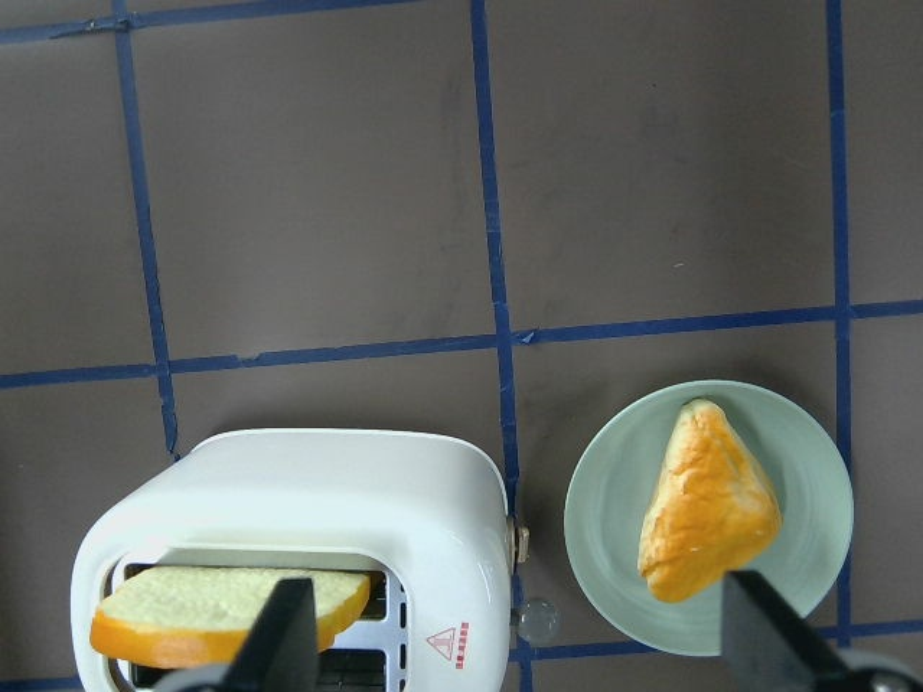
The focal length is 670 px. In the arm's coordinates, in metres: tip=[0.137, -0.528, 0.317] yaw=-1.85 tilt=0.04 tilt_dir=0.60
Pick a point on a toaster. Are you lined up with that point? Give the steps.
Toaster: at (405, 508)
Going straight down, the gripper lands at: (495, 395)
Gap right in the image ≈ -0.048 m
Gap up in the image ≈ -0.037 m
Image right, in the arm's axes = (cos(yaw), sin(yaw)) = (cos(-1.85), sin(-1.85)) = (-0.276, -0.961)
Image up, in the arm's axes = (-sin(yaw), cos(yaw)) = (0.961, -0.276)
Move = gap right × image right + gap up × image up = -0.048 × (-0.276, -0.961) + (-0.037) × (0.961, -0.276) = (-0.022, 0.056) m
New position = tip + move = (0.137, -0.528) + (-0.022, 0.056) = (0.115, -0.472) m
Length of the move = √((-0.022)² + 0.056²) = 0.060 m
Lined up (within 0.02 m)? 0.060 ≥ 0.02, so no
